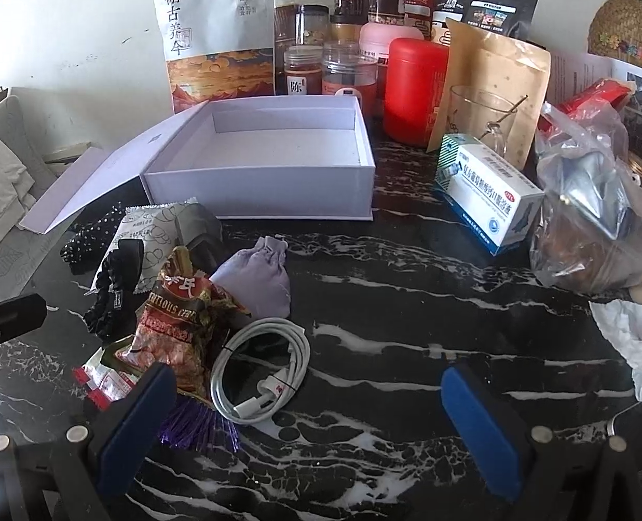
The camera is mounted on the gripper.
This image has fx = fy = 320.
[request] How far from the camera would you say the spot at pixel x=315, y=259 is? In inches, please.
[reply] 10.8
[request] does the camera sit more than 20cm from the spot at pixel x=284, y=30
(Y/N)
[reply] Y.
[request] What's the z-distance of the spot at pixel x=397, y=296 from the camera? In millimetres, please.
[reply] 249
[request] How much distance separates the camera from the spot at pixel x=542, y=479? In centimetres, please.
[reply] 4.5
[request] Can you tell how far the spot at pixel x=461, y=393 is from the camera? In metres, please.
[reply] 0.092
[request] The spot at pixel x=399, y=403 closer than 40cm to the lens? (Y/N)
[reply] Y.
